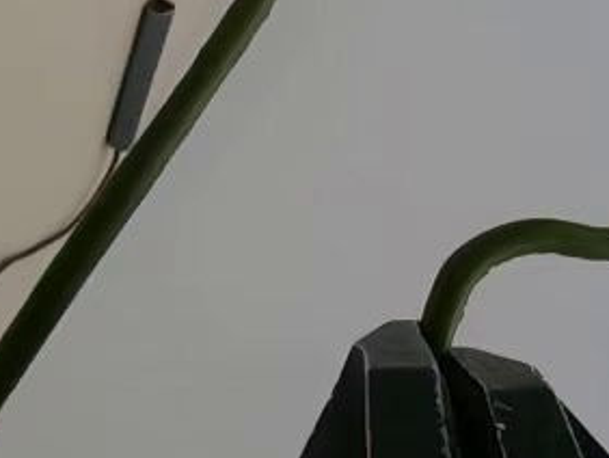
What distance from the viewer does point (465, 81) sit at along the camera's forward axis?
29.06 inches

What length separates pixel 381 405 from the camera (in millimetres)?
72

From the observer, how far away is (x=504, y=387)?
0.07m

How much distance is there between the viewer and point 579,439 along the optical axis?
0.07 metres

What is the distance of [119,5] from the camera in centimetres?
55.5

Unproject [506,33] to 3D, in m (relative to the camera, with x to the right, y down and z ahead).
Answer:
(0.176, -0.168, 0.746)

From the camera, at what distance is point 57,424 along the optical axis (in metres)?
0.69

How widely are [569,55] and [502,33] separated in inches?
2.42

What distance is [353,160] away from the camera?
28.57 inches

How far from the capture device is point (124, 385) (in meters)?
0.69

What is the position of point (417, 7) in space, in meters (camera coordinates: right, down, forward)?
(0.099, -0.188, 0.747)

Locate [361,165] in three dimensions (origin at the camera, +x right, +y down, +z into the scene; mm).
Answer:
(50, -53, 725)

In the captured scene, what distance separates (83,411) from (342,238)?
25.1 centimetres

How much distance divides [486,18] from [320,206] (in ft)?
0.72

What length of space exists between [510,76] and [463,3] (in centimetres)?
7.6

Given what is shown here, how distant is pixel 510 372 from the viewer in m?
0.08
